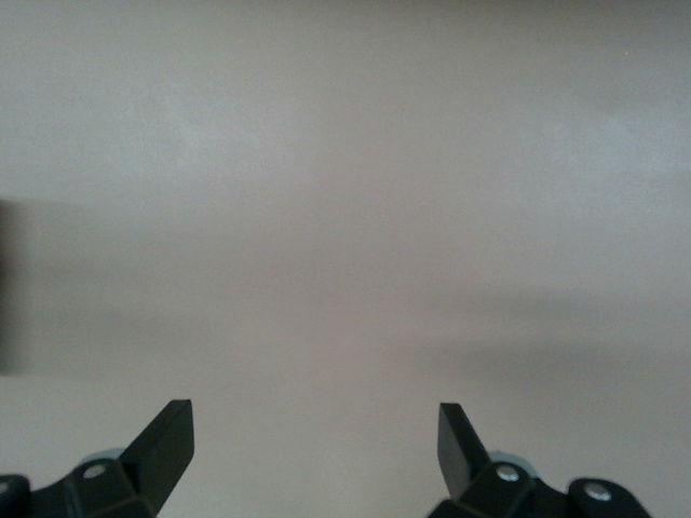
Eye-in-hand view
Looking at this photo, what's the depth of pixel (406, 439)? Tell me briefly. Roughly 581 mm from the viewpoint.
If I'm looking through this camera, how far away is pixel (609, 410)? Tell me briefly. Around 562 mm.
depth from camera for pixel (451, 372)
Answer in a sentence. It's about 565 mm away.
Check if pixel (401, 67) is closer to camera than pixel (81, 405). Yes.
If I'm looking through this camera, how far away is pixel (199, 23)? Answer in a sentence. I'd say 518 mm.
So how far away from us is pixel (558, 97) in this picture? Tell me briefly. Estimated at 511 mm.
